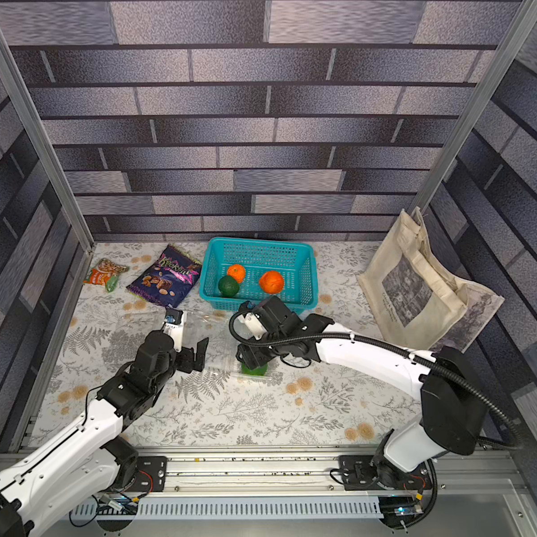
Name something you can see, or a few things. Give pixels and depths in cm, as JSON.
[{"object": "small orange green snack bag", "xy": [106, 273], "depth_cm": 109.1}, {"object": "aluminium rail frame", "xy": [264, 492], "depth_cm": 75.2}, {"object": "purple candy bag", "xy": [168, 280], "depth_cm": 105.5}]
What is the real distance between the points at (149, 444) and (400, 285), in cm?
80.4
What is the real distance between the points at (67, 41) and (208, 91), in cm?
35.0
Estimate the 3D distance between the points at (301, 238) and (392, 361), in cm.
82.4
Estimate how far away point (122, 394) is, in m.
0.581
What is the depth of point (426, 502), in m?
0.715
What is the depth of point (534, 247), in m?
0.710
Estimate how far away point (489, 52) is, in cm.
78.9
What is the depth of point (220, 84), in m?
0.850
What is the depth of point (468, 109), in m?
0.871
